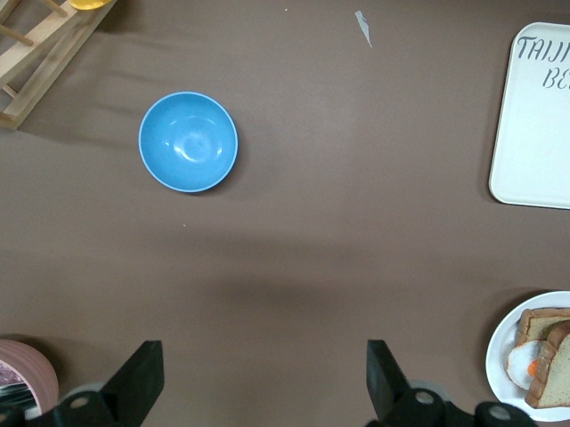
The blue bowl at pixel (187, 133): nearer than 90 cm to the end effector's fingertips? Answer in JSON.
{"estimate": true}
